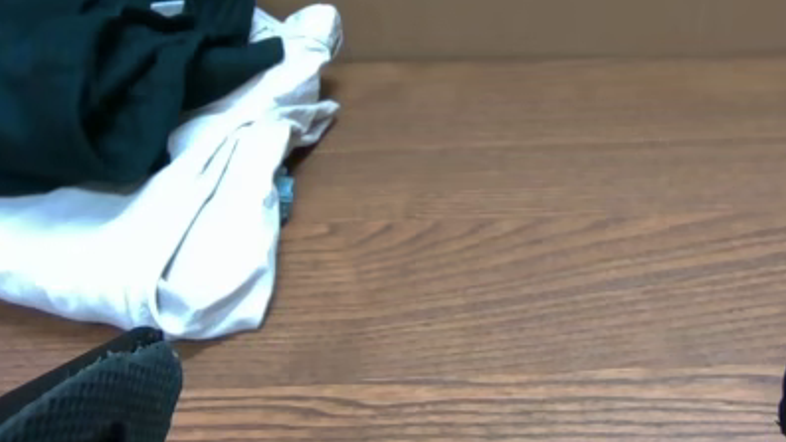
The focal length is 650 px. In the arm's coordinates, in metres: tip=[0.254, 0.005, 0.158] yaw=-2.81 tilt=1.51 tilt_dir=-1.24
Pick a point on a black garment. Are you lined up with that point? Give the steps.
Black garment: pixel (24, 104)
Where the gripper would land, going straight down: below the picture
Error right in the picture ≈ -0.218 m
Error up in the picture ≈ 0.205 m
Picture right, in the arm's axes = (cos(yaw), sin(yaw)) = (cos(-2.81), sin(-2.81)) = (-0.946, -0.326)
Picture up, in the arm's axes = (-sin(yaw), cos(yaw)) = (0.326, -0.946)
Move = error right · picture right + error up · picture up = -0.218 · (-0.946, -0.326) + 0.205 · (0.326, -0.946) = (0.273, -0.123) m
Target = tip + move = (0.254, 0.005) + (0.273, -0.123) = (0.527, -0.118) m
Distance to move = √(0.273² + (-0.123)²) = 0.299 m
Lined up (within 0.02 m)? 0.299 ≥ 0.02, so no
